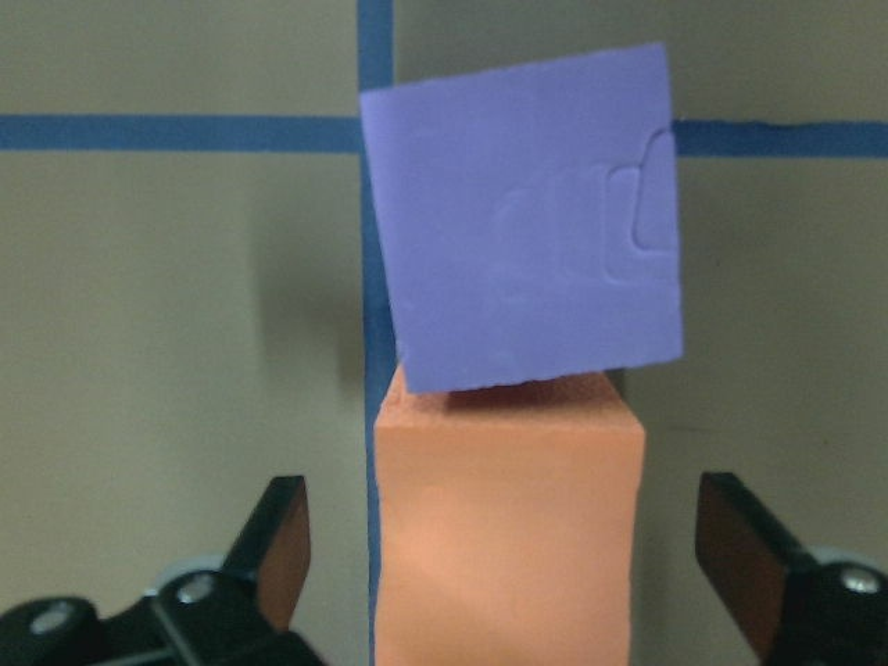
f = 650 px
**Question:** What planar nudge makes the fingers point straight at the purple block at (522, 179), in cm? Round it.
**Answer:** Approximately 0 cm right and 7 cm up.

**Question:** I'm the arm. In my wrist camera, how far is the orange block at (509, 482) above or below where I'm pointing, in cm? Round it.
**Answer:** Around 1 cm up, I think.

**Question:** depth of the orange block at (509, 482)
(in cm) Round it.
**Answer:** Looks like 14 cm.

